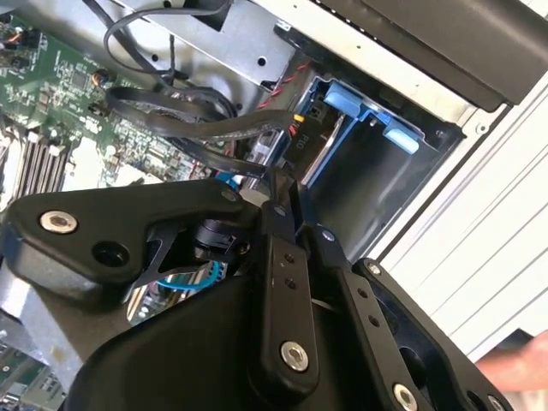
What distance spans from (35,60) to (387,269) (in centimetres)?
38.7

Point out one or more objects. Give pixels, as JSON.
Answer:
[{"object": "black disk wire", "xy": [214, 128]}]

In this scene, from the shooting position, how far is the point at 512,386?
51.7cm

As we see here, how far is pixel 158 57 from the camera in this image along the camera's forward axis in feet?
0.95

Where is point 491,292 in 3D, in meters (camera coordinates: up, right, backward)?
(-0.096, 0.238, -0.365)

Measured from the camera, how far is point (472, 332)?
0.39m

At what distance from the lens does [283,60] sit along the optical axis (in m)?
0.20

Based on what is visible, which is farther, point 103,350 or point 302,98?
point 302,98

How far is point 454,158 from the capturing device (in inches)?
5.73

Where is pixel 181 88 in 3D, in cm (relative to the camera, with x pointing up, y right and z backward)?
(9.6, -7.6, -28.2)

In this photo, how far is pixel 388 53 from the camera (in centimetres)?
12.9

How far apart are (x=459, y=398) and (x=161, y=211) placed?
85 millimetres

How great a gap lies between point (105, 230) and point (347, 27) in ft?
0.36

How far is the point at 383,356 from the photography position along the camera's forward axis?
0.239 ft

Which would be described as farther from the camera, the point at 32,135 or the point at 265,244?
the point at 32,135

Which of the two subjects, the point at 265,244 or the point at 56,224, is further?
the point at 265,244

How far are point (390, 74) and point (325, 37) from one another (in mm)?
29

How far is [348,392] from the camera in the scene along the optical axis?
7.0 centimetres
